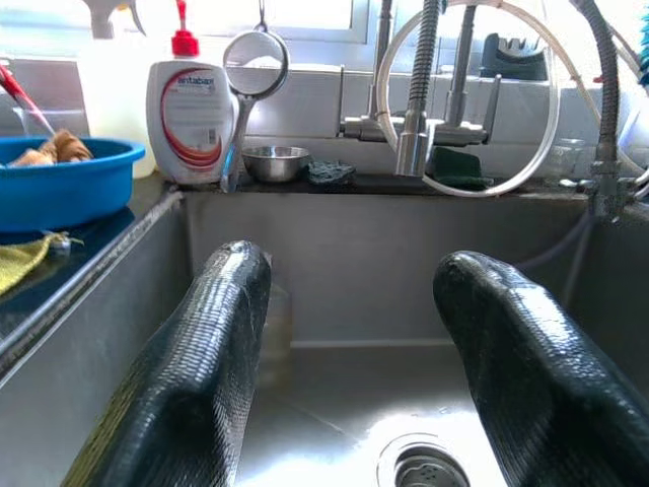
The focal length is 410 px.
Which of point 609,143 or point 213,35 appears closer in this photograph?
point 609,143

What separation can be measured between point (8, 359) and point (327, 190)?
35.5 centimetres

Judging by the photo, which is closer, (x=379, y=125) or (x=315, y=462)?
(x=315, y=462)

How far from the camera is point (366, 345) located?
58.2cm

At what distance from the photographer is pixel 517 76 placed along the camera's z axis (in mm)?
559

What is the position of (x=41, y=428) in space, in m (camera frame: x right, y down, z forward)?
(-0.146, 0.099, 0.208)

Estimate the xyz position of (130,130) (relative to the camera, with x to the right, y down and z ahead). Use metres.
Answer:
(-0.225, -0.120, 0.469)

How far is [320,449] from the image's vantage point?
0.431 m

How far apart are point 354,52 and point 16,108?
1.377ft

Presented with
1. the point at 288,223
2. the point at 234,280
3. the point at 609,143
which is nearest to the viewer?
the point at 234,280

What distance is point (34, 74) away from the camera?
0.461 metres

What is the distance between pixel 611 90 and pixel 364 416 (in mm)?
420

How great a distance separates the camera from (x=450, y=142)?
50.6 cm

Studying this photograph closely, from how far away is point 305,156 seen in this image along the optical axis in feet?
1.620

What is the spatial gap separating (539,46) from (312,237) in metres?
0.396

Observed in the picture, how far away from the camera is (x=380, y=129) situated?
483 mm

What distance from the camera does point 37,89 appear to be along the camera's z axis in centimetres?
46.6

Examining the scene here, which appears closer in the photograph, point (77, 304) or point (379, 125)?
point (77, 304)

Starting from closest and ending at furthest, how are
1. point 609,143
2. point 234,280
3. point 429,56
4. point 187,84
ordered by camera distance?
1. point 234,280
2. point 429,56
3. point 609,143
4. point 187,84

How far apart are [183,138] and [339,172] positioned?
18.0 centimetres

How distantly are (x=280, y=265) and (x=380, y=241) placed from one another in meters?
0.132

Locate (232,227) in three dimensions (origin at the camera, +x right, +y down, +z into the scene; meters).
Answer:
(-0.115, -0.010, 0.502)

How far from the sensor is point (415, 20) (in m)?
0.458
